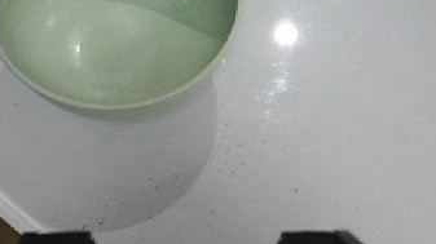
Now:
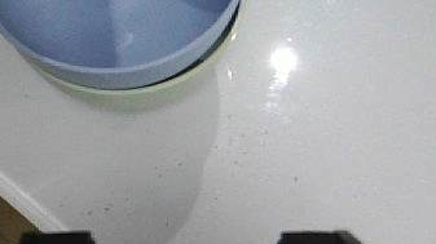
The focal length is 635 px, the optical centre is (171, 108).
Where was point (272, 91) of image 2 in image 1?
[271, 97]
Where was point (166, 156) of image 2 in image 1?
[161, 167]
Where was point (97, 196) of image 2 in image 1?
[91, 210]
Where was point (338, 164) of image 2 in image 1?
[339, 174]
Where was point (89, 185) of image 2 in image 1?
[83, 198]
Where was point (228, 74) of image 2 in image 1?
[226, 80]
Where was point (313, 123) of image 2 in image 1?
[314, 131]
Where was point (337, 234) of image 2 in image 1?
on the gripper
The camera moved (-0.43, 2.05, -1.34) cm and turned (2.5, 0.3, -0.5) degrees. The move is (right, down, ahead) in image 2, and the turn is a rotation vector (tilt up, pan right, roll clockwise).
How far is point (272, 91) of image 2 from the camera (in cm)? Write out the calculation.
In image 1: (271, 97)
Lens distortion: small
Without the rotation = (271, 97) rotated by (-2.5, -0.3, 0.5) degrees = (268, 126)
Shift in y = 126 - 91 = 35 px
Pixels from centre = 126 - 108 = 18 px
Depth = (focal length × move down - pixels from centre × move ahead) / shift = (635 × 2.05 - 18 × (-1.34)) / 35 = (1301.75 - (-24.12)) / 35 = 1325.87 / 35 = 37.9 cm
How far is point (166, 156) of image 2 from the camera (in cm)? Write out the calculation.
In image 1: (161, 167)
Lens distortion: small
Without the rotation = (161, 167) rotated by (-2.5, -0.3, 0.5) degrees = (157, 195)
Shift in y = 195 - 156 = 39 px
Pixels from centre = 195 - 108 = 87 px
Depth = (focal length × move down - pixels from centre × move ahead) / shift = (635 × 2.05 - 87 × (-1.34)) / 39 = (1301.75 - (-116.58)) / 39 = 1418.33 / 39 = 36.4 cm
